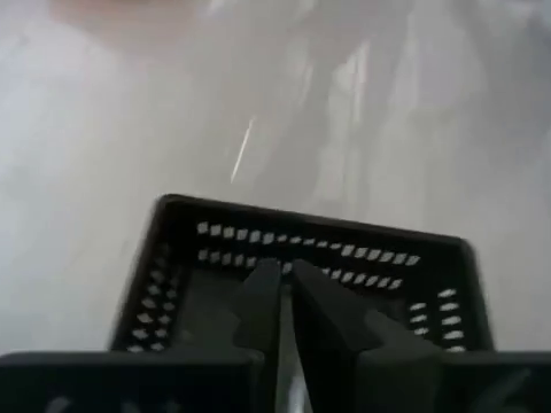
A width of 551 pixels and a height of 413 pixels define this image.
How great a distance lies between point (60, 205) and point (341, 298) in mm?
254

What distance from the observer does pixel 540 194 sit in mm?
335

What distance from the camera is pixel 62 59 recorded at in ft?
1.222

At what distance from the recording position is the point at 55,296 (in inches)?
8.79

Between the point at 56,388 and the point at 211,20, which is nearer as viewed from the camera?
the point at 56,388

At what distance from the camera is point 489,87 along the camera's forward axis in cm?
43.2

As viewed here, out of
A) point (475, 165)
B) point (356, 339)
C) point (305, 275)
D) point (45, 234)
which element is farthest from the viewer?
point (475, 165)

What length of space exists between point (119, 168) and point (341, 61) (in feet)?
0.911

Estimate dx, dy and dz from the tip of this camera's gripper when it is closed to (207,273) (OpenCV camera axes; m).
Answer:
(-0.046, 0.021, 0.119)

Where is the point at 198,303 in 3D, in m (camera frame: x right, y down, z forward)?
(-0.047, 0.058, 0.220)

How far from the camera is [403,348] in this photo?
59 mm

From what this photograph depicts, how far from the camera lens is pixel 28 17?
41.3 cm

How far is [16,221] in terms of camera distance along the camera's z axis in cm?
25.1

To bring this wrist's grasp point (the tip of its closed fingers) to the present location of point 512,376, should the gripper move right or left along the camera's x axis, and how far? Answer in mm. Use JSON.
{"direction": "right", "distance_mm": 19}

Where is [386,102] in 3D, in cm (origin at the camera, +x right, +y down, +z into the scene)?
(11.3, -10.7, 39.1)

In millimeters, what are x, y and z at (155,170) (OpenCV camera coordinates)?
(-98, -29, 297)

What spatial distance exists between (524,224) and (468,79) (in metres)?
0.204

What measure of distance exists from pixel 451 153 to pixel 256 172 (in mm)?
186

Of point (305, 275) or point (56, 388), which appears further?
point (305, 275)

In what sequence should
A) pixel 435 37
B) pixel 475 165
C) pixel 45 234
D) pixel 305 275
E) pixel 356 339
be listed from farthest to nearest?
pixel 435 37, pixel 475 165, pixel 45 234, pixel 305 275, pixel 356 339

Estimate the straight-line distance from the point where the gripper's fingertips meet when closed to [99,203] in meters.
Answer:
0.211

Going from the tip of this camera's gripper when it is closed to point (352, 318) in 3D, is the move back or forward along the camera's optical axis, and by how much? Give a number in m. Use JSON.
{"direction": "back", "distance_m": 0.040}

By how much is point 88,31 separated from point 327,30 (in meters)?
0.286

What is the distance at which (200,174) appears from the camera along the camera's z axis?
0.982ft

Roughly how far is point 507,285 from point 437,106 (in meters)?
0.204

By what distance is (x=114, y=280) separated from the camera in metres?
0.235

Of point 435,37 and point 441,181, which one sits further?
point 435,37
